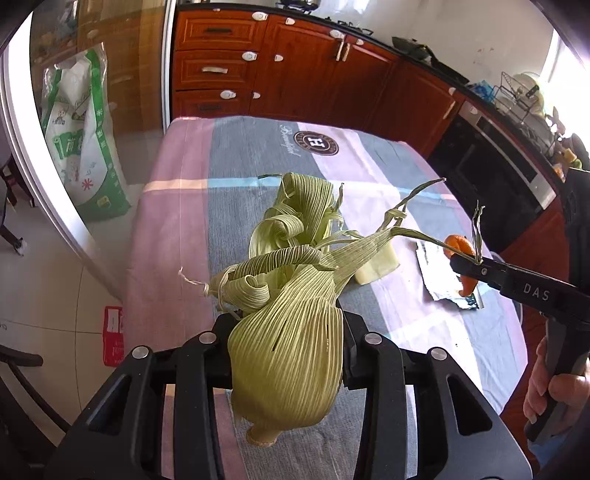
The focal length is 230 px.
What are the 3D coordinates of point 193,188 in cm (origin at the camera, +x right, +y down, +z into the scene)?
(-10.8, -5.8, 23.7)

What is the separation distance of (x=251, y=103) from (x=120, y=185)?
2.511ft

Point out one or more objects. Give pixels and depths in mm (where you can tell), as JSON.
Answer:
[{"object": "peel", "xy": [459, 247]}, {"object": "oven", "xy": [498, 166]}, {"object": "checked tablecloth", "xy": [236, 155], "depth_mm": 290}]

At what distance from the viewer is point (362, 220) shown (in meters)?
0.27

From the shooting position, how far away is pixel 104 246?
0.61 meters

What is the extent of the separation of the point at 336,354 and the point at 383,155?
43.6cm

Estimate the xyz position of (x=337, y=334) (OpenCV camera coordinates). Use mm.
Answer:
(18, 34, 76)

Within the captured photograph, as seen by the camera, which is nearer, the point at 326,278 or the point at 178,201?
the point at 326,278

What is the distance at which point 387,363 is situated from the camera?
0.06 m

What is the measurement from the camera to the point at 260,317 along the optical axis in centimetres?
8.1

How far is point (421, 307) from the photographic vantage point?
214 millimetres

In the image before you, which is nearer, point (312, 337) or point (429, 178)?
point (312, 337)

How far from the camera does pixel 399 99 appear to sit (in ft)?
3.34

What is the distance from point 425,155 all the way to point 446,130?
19.1 centimetres

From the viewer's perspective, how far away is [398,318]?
0.659 feet

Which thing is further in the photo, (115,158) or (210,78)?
(210,78)

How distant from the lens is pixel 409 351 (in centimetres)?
7.3

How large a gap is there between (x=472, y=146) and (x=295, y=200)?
1.05 meters
